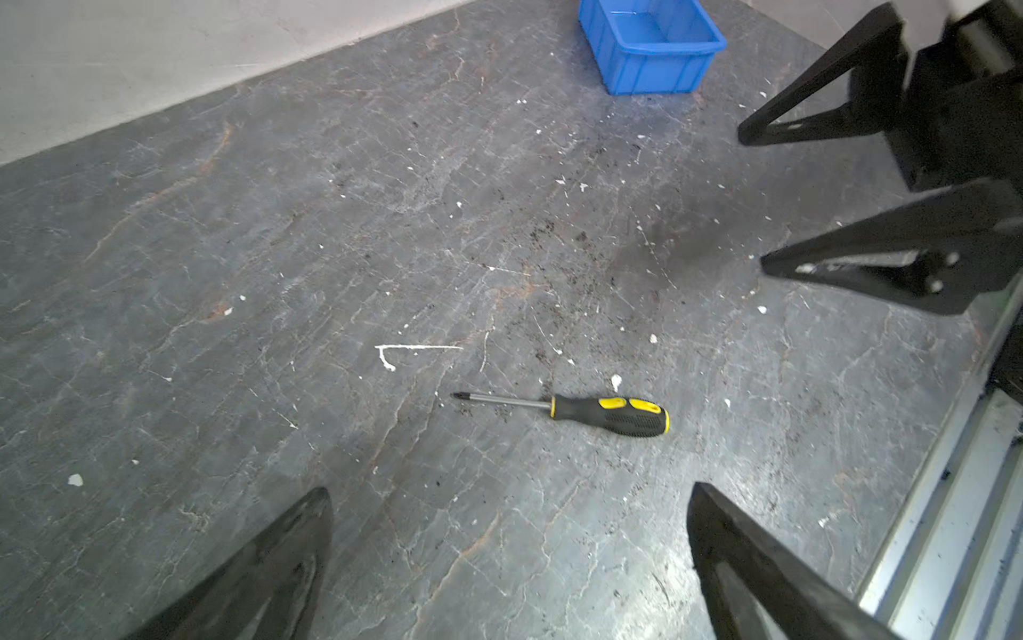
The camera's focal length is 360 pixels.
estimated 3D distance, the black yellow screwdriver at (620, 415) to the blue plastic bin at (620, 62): 39.0 cm.
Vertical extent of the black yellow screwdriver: 2.6 cm.
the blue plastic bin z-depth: 42.8 cm.
